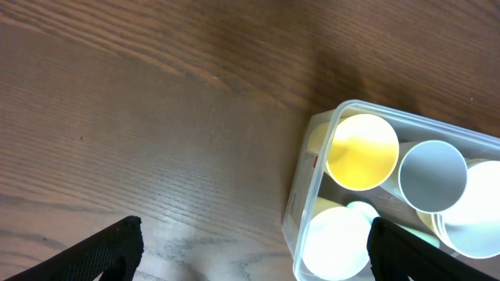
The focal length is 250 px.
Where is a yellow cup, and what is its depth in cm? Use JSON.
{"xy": [362, 161], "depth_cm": 28.8}
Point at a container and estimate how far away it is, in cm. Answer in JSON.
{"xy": [416, 128], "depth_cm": 25.8}
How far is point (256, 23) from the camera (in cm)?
31.3
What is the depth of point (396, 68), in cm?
34.1
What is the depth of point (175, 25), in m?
0.302
